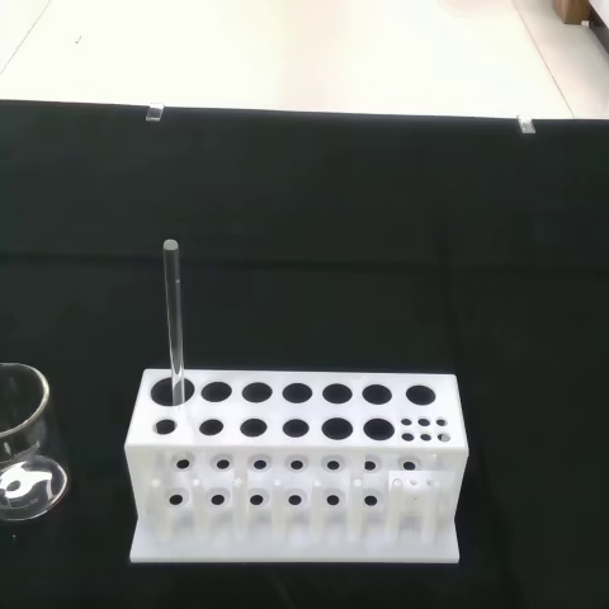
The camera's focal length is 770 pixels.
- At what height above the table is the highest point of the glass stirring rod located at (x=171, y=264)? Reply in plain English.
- Its top is 9.4 inches up.
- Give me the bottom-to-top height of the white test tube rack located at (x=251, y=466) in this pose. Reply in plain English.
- Its top is 3.5 inches up.
